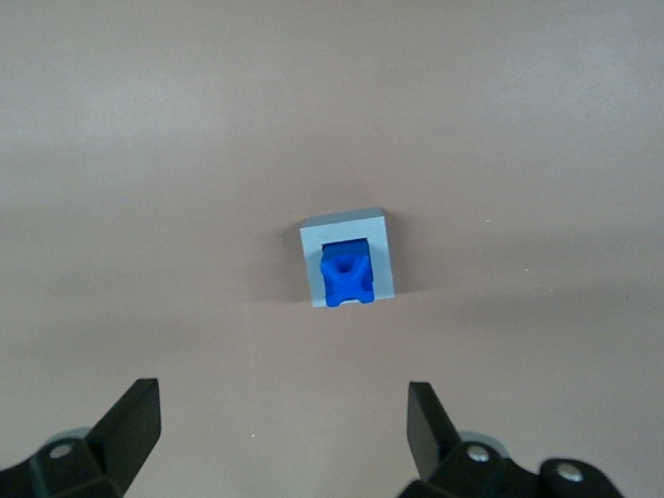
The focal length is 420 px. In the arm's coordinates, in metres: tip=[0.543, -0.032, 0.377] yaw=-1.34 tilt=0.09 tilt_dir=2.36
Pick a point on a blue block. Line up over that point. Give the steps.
Blue block: at (346, 264)
Where the gripper would land: (331, 235)
Error right in the image ≈ 0.016 m
Error up in the image ≈ -0.020 m
Image right, in the arm's axes = (cos(yaw), sin(yaw)) = (cos(-1.34), sin(-1.34)) = (0.229, -0.973)
Image up, in the arm's axes = (-sin(yaw), cos(yaw)) = (0.973, 0.229)
Move = error right × image right + error up × image up = 0.016 × (0.229, -0.973) + (-0.020) × (0.973, 0.229) = (-0.016, -0.020) m
Goal = tip + move = (0.543, -0.032) + (-0.016, -0.020) = (0.527, -0.052) m
Distance to move = √((-0.016)² + (-0.020)²) = 0.026 m
Lined up already (within 0.02 m)? 0.026 ≥ 0.02, so no
